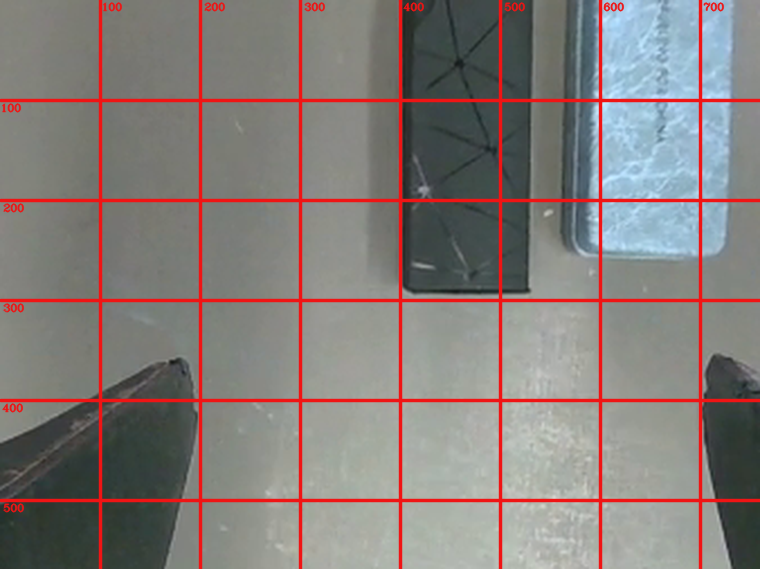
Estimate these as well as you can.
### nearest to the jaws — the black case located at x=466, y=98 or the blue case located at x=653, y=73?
Closest is the black case.

